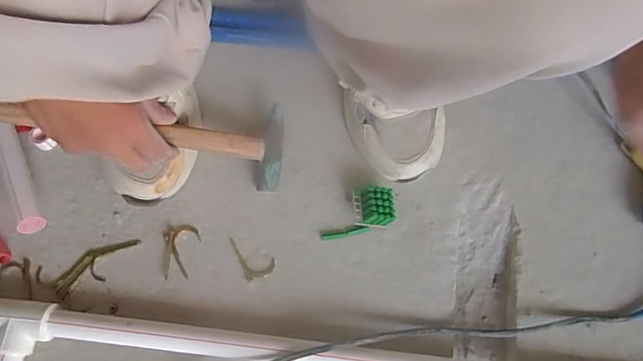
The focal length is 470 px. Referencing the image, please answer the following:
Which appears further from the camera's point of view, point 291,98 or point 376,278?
point 291,98

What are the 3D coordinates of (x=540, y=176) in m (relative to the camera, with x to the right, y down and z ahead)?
(0.258, -0.005, 0.558)

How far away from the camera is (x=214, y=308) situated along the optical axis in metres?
0.49

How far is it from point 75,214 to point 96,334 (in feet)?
0.46

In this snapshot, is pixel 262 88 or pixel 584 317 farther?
pixel 262 88

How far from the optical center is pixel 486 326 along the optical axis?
1.689 ft

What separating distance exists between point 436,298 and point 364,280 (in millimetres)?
79

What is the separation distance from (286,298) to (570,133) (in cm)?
39.1

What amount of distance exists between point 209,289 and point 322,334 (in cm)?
12.9

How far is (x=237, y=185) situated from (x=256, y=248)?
3.05 inches

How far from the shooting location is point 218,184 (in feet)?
1.78

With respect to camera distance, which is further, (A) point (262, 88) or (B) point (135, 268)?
(A) point (262, 88)

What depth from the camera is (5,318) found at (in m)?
0.46

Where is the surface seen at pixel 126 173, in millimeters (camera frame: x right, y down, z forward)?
(-209, -8, 506)

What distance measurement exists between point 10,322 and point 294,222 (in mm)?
292

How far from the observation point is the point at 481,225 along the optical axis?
0.54m

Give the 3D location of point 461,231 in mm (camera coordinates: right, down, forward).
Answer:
(159, 58, 537)

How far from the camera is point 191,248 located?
0.52 meters

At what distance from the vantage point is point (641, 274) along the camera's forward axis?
51.7 centimetres

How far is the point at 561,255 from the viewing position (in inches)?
20.63

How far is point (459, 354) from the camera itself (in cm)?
50.2
